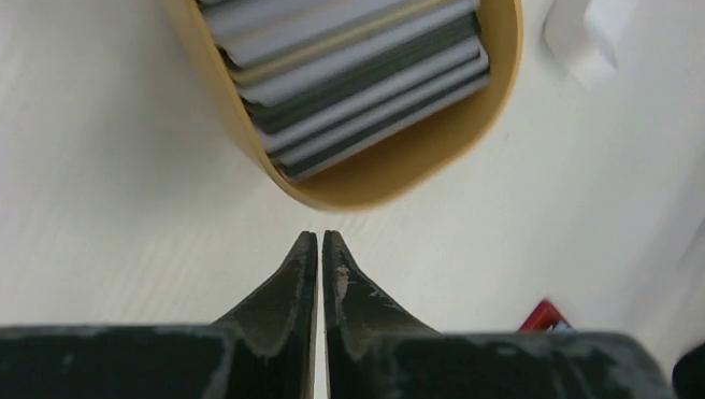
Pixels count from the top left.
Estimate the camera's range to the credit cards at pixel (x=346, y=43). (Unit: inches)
5.3 inches
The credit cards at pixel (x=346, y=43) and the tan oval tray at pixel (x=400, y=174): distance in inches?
1.9 inches
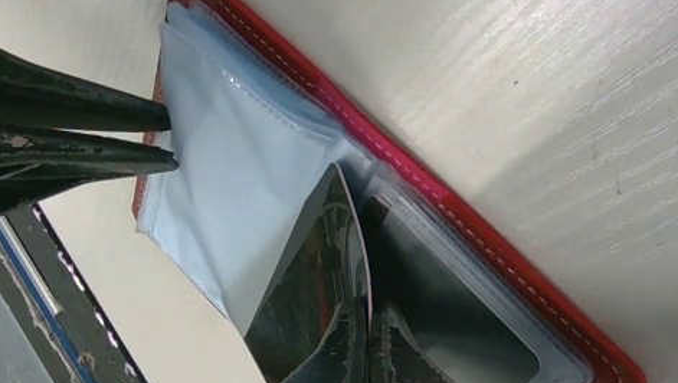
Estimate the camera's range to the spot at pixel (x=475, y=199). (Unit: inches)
5.3 inches
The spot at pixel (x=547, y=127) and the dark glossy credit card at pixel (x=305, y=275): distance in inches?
3.2 inches
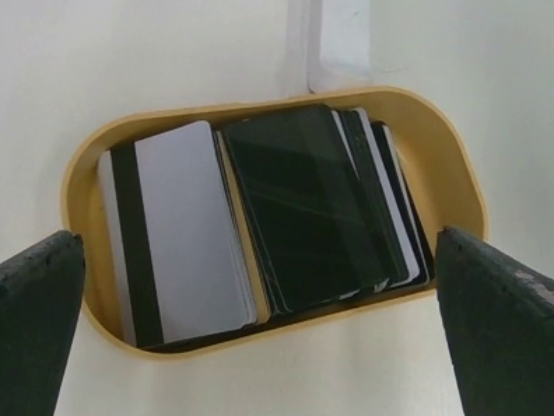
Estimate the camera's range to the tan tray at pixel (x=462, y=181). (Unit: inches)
11.8 inches
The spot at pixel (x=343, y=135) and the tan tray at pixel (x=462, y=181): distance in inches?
2.5 inches
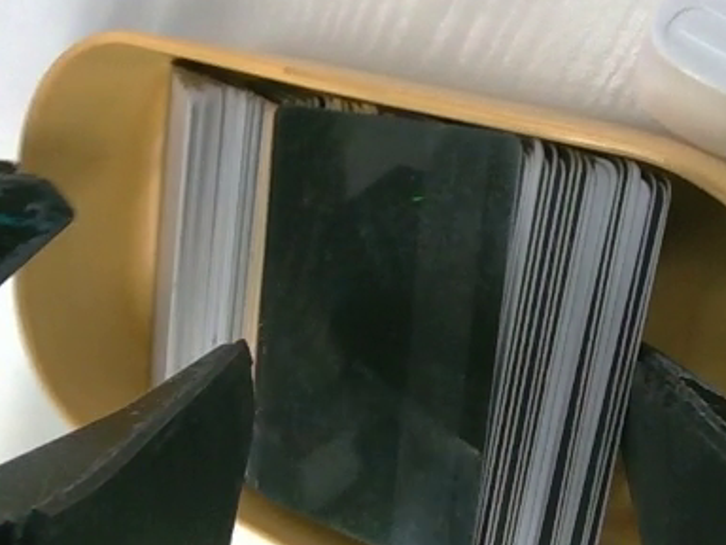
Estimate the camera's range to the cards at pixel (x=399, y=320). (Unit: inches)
6.0 inches
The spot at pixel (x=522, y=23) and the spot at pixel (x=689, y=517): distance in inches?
4.4 inches
